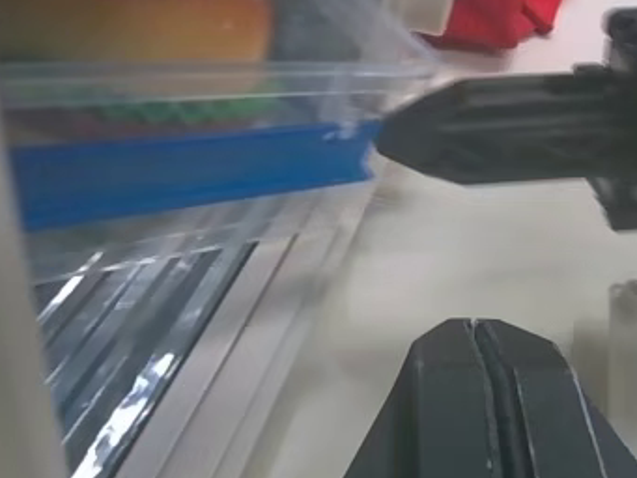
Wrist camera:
At what distance from the camera does the spot at (424, 432) appear?
A: 140 mm
B: 14 mm
C: 31 mm
D: 66 mm
Answer:
D
What's the depth of the spot at (385, 449) in this frame?
A: 258 mm
B: 133 mm
C: 35 mm
D: 68 mm
Answer:
D
what depth is the spot at (617, 340) at
A: 293 mm
B: 180 mm
Answer:
A
Quick one: depth of the spot at (518, 99)?
A: 109 mm
B: 153 mm
C: 216 mm
D: 305 mm
Answer:
C
